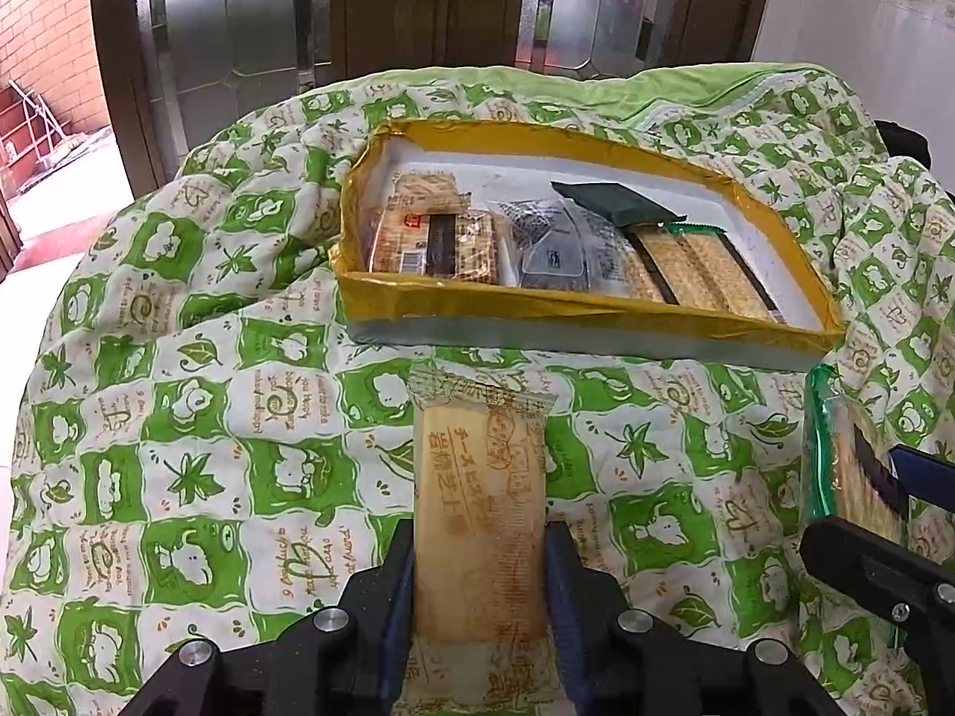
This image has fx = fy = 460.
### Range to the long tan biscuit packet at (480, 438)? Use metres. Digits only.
0.125

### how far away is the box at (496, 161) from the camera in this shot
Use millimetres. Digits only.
312

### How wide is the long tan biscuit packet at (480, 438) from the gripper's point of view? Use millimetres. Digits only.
34

